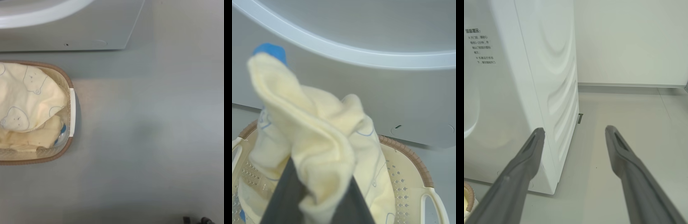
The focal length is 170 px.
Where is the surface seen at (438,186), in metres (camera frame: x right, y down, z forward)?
(0.218, 0.174, 0.427)

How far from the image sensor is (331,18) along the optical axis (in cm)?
18.2

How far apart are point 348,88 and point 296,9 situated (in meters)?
0.13

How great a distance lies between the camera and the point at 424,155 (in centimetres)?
45.4

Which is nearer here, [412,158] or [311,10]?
[311,10]

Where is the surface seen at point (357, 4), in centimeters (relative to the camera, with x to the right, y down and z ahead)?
(1.3, -10.8, 17.0)

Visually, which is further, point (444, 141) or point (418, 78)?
point (444, 141)

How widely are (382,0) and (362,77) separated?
9.2 cm

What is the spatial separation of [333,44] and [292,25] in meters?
0.05

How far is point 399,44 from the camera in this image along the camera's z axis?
20.4cm

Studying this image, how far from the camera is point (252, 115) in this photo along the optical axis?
1.207 feet

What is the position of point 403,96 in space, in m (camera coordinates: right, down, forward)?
(0.084, -0.023, 0.259)

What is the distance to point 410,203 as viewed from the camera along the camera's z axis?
26.8 cm

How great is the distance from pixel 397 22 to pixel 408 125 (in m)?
0.21

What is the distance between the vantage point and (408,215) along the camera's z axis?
264 mm

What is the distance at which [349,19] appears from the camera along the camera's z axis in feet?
0.60

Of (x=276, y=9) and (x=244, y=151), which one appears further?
(x=244, y=151)

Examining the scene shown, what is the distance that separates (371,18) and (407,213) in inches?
10.74

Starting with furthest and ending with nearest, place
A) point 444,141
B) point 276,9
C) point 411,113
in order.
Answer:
1. point 444,141
2. point 411,113
3. point 276,9

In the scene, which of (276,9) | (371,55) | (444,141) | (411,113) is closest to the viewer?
(276,9)

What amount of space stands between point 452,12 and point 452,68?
0.204 ft

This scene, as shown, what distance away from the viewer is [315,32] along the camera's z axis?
19.7cm

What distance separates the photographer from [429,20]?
0.586 ft
